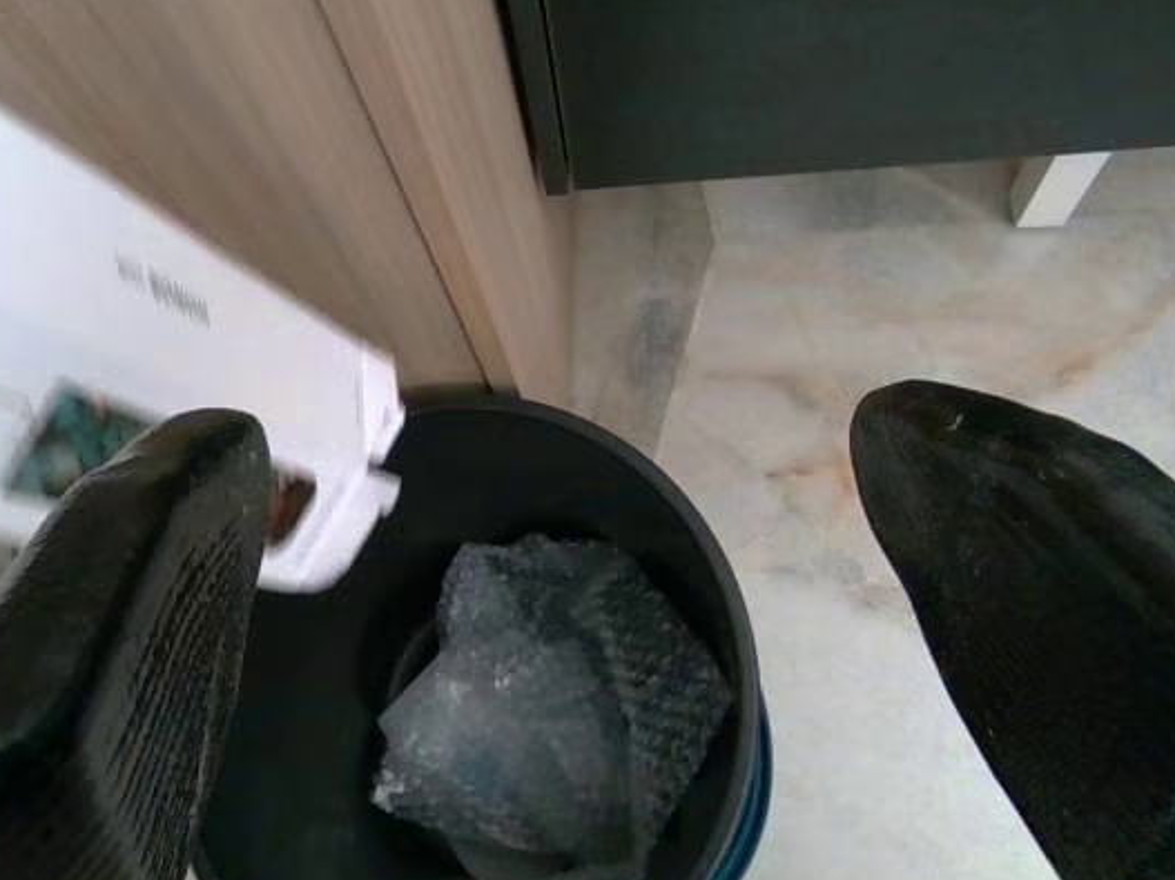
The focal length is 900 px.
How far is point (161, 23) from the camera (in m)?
0.264
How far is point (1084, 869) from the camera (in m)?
0.069
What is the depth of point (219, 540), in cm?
8.0
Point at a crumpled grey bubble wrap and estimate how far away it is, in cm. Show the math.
Location: (551, 707)
Opposite edges: (427, 664), (680, 796)
Size in the image = √((680 - 427)² + (796 - 664)²) = 285 px
Real size ≈ 18.2 cm
Depth = focal length × real size / size in the image = 900 × 18.2 / 285 = 57.5 cm
